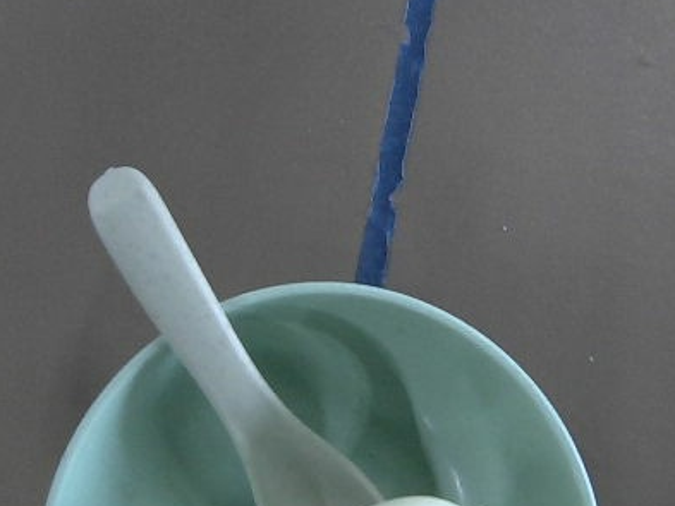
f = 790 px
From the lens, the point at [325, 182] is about 26.9 centimeters away.
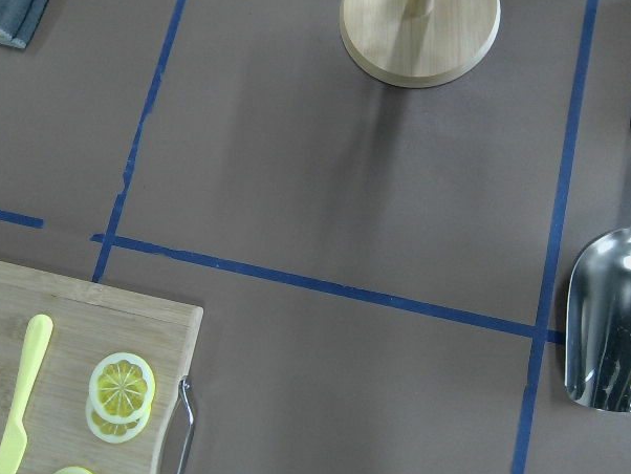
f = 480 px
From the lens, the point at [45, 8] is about 53.0 centimeters away.
